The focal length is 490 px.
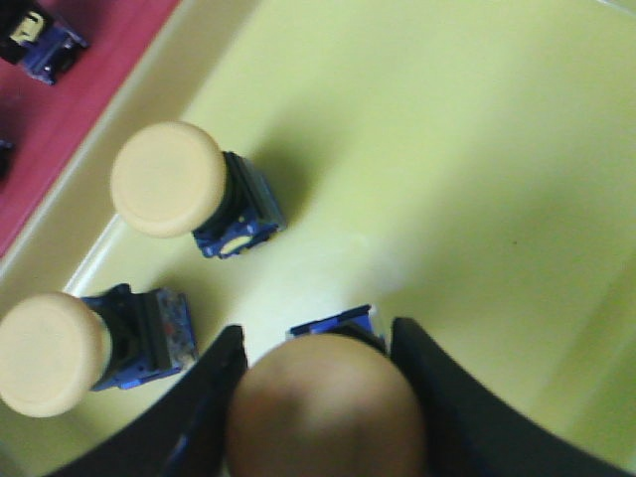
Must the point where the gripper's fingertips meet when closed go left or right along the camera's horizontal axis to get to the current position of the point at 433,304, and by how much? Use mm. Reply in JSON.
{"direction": "right", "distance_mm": 47}

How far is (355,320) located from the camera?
0.121m

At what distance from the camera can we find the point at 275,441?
0.276ft

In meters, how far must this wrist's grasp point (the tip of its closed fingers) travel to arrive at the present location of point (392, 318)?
0.096

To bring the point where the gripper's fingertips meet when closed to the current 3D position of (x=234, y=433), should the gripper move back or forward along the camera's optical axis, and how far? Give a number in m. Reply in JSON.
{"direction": "back", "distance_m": 0.030}

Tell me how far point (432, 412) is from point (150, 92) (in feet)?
0.642

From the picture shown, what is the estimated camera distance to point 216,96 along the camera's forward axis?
0.242m

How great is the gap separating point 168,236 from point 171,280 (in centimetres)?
8.3

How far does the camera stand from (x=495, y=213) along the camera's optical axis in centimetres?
20.4

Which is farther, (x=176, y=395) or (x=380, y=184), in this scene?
(x=380, y=184)

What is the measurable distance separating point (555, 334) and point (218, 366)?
5.95 inches

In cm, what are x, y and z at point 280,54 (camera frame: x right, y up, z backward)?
(-1.7, 8.4, -23.7)

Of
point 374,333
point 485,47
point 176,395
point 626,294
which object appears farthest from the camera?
point 485,47

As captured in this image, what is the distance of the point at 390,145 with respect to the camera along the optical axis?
0.219 metres

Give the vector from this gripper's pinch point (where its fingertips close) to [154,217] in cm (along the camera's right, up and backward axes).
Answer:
(-5.4, 3.5, -3.8)

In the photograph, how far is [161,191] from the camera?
0.155m

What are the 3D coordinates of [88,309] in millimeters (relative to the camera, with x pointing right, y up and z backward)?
(-73, -27, -159)

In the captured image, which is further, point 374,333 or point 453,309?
point 453,309

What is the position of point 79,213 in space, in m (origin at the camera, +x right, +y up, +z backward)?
(-0.109, 0.007, -0.230)

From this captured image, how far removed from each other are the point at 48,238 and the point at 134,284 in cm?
4.3

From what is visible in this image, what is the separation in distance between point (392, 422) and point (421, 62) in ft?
0.583

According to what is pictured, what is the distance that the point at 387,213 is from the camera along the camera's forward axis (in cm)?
21.5

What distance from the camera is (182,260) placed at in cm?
23.3

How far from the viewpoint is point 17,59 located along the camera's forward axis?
235 mm

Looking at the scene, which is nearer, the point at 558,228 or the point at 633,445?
the point at 633,445

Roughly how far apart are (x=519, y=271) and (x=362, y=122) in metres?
0.093

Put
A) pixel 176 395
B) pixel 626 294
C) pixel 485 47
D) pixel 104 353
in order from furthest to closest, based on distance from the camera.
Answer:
pixel 485 47, pixel 626 294, pixel 104 353, pixel 176 395
